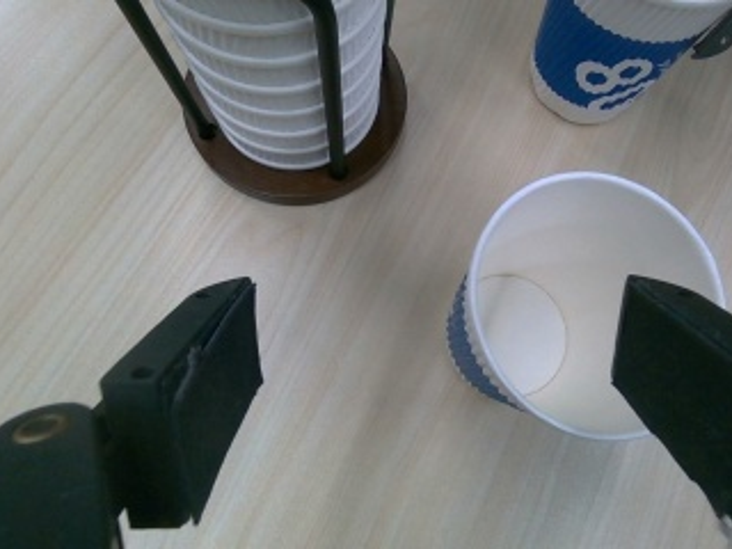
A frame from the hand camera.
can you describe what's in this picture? a gripper's two black fingers are around an empty paper cup, with another blue and white cup and a stack of white cups or lids in a holder behind it.
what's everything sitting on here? a light wood-grain surface
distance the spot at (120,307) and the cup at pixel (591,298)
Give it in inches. The distance is about 8in.
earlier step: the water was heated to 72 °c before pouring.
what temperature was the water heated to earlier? the water was heated to 72 °c.
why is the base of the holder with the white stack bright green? it isn't green, it's dark brown
